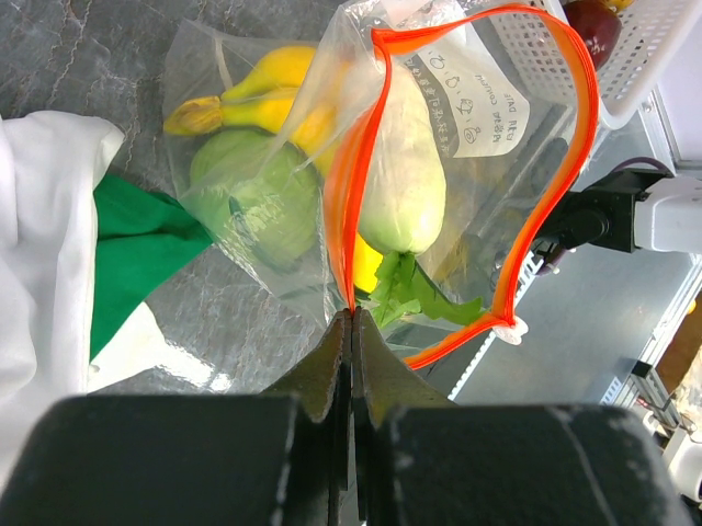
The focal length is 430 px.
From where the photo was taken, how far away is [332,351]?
105 millimetres

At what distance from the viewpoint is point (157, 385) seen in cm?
35.1

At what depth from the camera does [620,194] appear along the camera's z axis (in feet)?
1.340

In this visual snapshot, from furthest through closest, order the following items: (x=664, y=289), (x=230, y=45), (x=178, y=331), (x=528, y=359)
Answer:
1. (x=664, y=289)
2. (x=528, y=359)
3. (x=178, y=331)
4. (x=230, y=45)

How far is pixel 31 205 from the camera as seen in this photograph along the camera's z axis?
9.79 inches

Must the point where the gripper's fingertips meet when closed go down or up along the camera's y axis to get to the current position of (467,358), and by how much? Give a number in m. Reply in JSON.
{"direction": "down", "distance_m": 0.100}

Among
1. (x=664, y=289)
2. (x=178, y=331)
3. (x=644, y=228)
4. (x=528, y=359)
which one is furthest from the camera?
(x=664, y=289)

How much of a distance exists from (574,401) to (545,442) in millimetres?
780

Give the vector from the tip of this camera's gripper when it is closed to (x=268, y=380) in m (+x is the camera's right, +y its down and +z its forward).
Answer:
(-0.082, 0.091, 0.254)

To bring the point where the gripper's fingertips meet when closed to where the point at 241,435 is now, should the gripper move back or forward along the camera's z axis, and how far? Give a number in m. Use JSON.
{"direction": "back", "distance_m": 0.117}

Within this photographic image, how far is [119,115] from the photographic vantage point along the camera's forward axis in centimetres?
29.8

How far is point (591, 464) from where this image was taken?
0.101ft

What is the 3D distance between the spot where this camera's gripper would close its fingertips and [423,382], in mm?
64

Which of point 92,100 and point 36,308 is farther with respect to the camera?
point 92,100

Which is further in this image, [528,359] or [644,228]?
[528,359]

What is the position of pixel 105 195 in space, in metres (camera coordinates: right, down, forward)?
(-0.167, -0.046, 0.283)

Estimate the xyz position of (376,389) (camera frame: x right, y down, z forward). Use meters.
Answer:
(0.004, 0.024, 0.083)

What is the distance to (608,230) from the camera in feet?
1.405

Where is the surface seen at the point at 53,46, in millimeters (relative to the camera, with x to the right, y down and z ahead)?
(-194, -139, 272)

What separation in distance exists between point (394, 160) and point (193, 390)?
279 millimetres

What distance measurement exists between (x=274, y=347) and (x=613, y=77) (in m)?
0.453

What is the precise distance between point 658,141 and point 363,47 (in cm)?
68.7

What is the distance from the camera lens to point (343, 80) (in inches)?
7.13

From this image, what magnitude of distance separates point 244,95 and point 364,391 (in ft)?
0.894

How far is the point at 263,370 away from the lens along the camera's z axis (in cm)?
39.9

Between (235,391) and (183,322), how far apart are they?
8.4 centimetres
